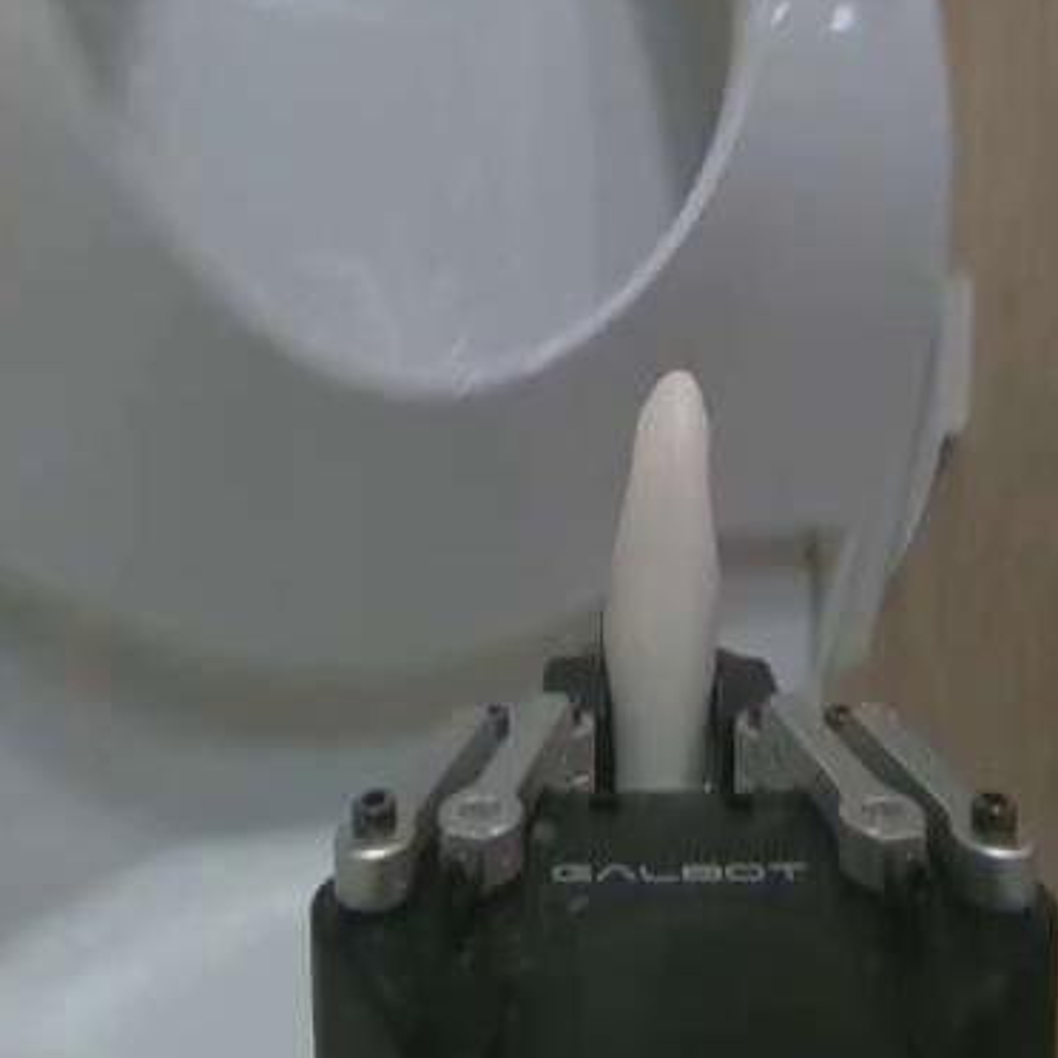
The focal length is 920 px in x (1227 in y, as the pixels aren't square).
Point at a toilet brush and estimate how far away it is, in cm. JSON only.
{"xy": [669, 556], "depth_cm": 17.7}
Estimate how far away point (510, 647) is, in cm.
27.1
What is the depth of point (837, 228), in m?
0.295
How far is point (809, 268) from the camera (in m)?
0.291
